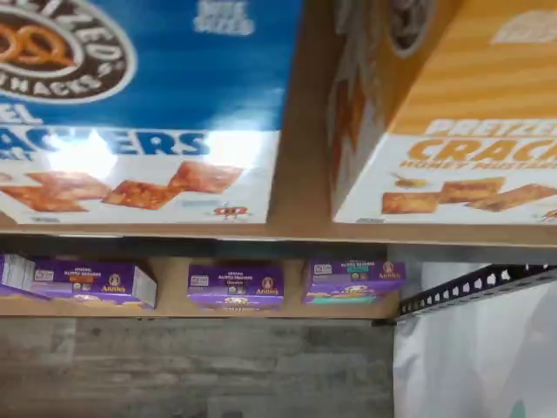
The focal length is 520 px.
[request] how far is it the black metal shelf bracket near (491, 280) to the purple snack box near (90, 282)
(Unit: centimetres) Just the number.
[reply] 52.9
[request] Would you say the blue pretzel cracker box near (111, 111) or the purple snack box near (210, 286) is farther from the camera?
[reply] purple snack box
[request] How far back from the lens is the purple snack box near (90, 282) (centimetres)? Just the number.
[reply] 74.2
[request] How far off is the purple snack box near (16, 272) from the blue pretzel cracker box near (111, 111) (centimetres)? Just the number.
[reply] 71.6
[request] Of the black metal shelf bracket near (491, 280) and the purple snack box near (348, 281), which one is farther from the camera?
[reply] purple snack box
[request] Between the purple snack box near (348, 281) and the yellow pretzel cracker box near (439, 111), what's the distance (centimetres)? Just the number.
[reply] 60.9
